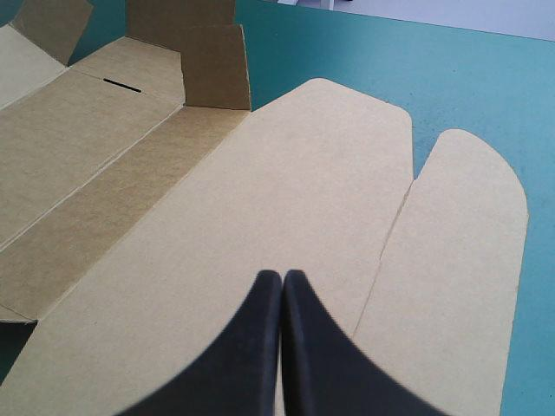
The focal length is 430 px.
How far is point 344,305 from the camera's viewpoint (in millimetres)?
312

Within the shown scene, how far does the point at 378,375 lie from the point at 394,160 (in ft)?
1.240

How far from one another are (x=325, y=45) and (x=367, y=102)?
0.159 meters

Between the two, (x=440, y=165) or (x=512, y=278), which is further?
(x=440, y=165)

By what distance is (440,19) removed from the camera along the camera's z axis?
68.8 centimetres

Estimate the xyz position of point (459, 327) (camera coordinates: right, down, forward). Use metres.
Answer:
(0.129, 0.099, 0.306)

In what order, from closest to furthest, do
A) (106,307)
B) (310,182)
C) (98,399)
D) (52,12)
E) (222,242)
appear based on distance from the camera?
1. (98,399)
2. (106,307)
3. (222,242)
4. (310,182)
5. (52,12)

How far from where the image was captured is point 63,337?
0.288m

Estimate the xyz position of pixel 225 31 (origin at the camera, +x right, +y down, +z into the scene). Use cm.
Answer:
(-4.9, -14.9, 41.1)

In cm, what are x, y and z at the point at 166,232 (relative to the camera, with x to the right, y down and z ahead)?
(-9.1, 3.7, 35.5)

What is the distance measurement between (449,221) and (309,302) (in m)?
0.311

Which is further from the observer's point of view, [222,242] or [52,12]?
[52,12]

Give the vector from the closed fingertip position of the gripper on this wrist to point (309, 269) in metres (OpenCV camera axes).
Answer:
(0.024, 0.031, 0.211)

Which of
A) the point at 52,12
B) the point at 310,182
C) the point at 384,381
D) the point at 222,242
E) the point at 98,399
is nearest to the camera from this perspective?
the point at 384,381

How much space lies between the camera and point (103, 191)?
1.272ft

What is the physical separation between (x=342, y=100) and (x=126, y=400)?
380mm

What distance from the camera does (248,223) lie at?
36.5cm

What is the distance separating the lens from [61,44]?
506mm

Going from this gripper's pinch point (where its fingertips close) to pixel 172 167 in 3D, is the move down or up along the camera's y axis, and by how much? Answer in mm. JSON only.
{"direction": "up", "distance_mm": 52}

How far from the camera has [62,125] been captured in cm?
45.4

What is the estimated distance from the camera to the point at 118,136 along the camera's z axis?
445mm

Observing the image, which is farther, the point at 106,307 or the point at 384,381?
the point at 106,307

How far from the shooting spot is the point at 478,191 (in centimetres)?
40.1

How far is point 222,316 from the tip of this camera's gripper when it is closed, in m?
0.192

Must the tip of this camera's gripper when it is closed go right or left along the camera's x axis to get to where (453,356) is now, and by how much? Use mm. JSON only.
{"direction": "right", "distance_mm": 117}

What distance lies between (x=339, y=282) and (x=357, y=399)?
0.883 ft

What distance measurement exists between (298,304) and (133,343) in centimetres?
22.6
